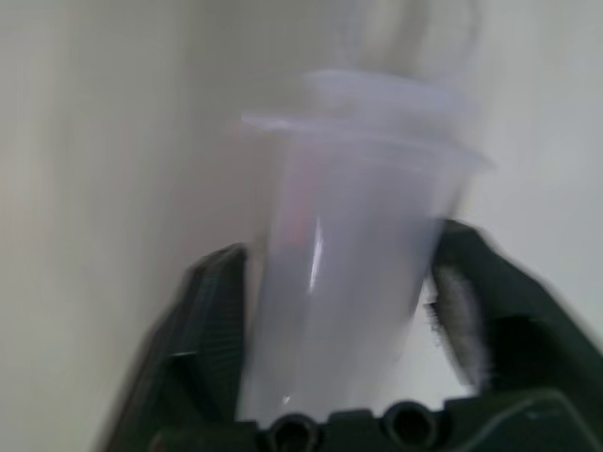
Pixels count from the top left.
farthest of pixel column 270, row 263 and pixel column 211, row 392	pixel column 270, row 263
